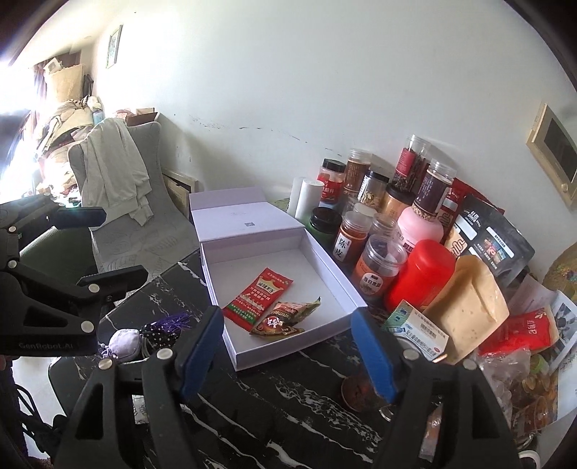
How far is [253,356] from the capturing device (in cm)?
26.7

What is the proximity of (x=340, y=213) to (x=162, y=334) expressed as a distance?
0.50 m

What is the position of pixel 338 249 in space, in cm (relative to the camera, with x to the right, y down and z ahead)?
(11.0, 0.0, 46.7)

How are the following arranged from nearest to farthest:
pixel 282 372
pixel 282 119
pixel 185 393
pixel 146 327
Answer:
1. pixel 185 393
2. pixel 146 327
3. pixel 282 372
4. pixel 282 119

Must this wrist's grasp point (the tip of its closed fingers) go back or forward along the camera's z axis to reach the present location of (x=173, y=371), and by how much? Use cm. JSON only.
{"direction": "back", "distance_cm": 6.3}

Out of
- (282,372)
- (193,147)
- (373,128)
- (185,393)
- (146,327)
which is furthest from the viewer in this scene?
(193,147)

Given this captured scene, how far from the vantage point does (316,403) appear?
26.0cm

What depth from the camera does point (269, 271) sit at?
0.43 m

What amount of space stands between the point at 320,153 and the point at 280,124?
0.514 feet

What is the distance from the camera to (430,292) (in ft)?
1.07

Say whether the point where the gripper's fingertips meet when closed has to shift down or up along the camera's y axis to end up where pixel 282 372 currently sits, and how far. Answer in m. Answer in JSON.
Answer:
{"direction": "down", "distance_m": 0.145}

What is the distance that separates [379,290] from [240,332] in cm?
27.1

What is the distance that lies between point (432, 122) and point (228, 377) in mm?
652

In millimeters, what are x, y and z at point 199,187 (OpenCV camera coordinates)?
(-391, -277, 916)

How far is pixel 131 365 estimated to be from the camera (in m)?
0.06

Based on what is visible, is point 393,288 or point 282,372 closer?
point 282,372

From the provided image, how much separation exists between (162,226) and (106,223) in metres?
0.26

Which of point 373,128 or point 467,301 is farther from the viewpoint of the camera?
point 373,128

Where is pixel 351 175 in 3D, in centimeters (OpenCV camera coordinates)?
(15.9, -18.1, 50.8)

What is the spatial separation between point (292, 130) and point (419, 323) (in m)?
0.58

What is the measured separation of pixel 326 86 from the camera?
1.529 feet

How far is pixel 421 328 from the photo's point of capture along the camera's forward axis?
301 mm

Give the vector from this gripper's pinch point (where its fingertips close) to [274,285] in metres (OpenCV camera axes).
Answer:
(-0.023, 0.030, 0.275)

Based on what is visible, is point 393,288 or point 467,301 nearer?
point 467,301

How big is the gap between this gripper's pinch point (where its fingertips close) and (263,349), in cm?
16.9

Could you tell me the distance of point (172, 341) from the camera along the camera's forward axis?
0.847 ft

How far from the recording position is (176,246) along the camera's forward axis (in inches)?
33.08
